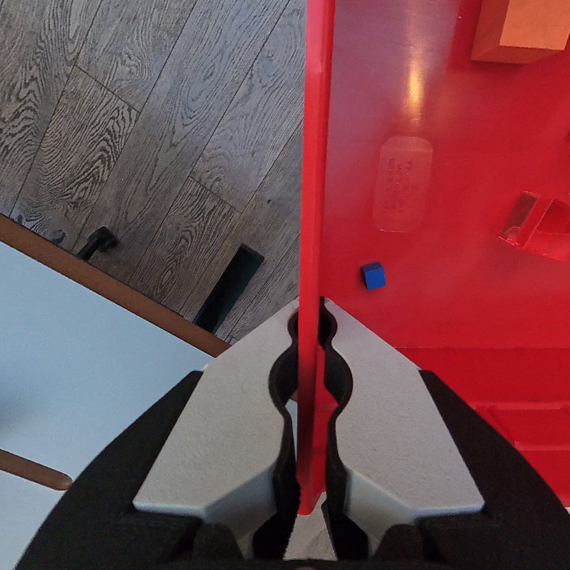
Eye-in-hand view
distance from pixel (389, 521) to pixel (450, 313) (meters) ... 0.166
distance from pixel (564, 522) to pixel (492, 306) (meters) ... 0.168
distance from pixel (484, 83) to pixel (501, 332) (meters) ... 0.129
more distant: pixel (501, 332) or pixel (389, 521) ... pixel (501, 332)
